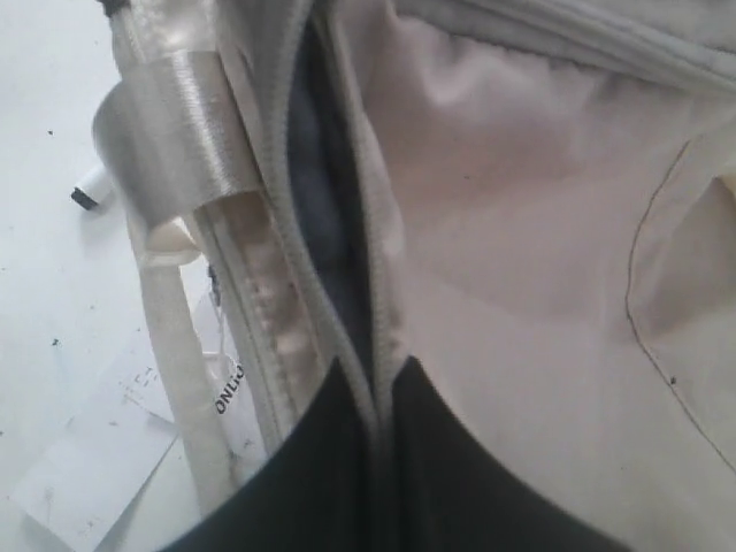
**Question:** Of the two, pixel 400,481 and pixel 127,369, which one is farther back?
1: pixel 127,369
2: pixel 400,481
**Answer:** 1

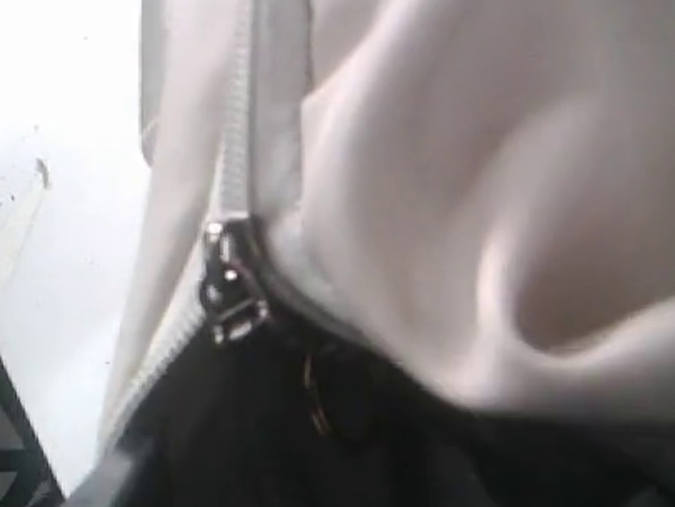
**Question:** Of the two, pixel 60,366 and pixel 24,47, which one is farther back?
1: pixel 24,47
2: pixel 60,366
**Answer:** 1

